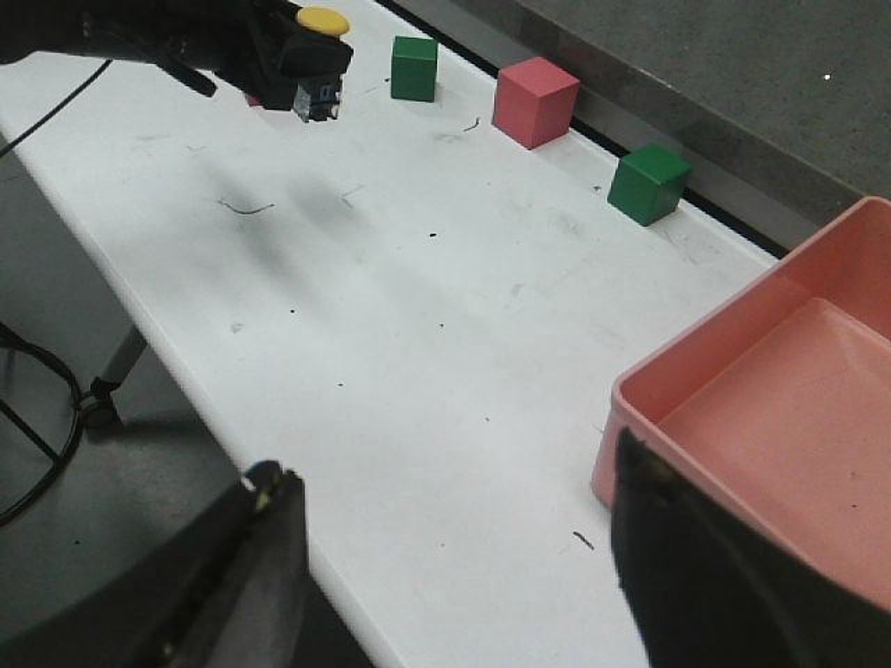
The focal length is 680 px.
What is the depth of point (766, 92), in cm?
63.5
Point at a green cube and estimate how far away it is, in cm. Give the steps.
Pixel: (650, 174)
Endpoints: (633, 217), (663, 147)
Span in the image = sqrt((663 - 633)**2 + (217 - 147)**2) = 76 px
True span ~ 7.0 cm
Distance = focal length * true span / span in the image = 680 * 7.0 / 76 = 62.6 cm
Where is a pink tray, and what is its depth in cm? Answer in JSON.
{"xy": [766, 402], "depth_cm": 50.3}
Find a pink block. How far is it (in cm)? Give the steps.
Pixel: (536, 93)
Endpoints: (523, 145), (544, 58)
Span in the image = sqrt((544 - 523)**2 + (145 - 58)**2) = 89 px
True span ~ 9.1 cm
Distance = focal length * true span / span in the image = 680 * 9.1 / 89 = 69.5 cm
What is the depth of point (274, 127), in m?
0.698
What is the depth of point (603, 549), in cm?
42.3
